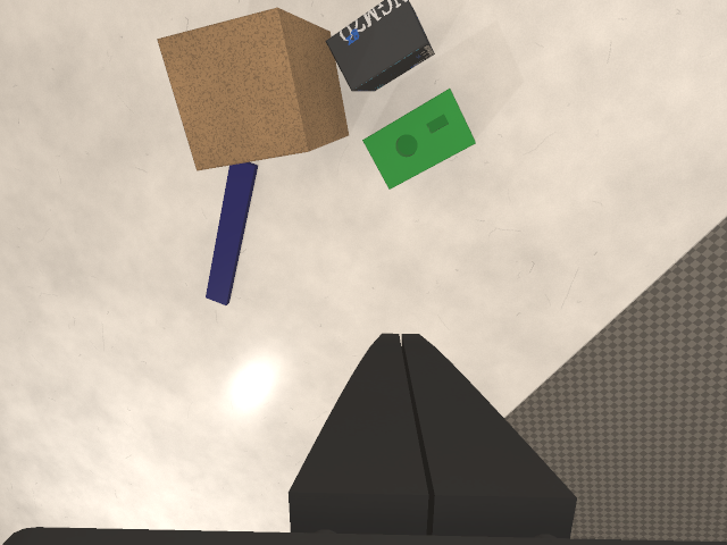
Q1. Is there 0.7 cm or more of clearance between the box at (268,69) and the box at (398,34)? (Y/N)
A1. Y

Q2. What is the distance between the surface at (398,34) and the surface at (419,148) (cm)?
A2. 8.0

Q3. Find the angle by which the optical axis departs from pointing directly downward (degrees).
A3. 25

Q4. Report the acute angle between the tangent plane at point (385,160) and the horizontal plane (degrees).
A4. 0

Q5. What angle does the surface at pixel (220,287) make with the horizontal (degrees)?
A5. 0

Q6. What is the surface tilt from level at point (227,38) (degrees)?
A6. 0

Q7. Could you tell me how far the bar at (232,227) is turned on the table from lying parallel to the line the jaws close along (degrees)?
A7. 72

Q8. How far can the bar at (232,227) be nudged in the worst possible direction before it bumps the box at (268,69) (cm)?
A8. 1.3

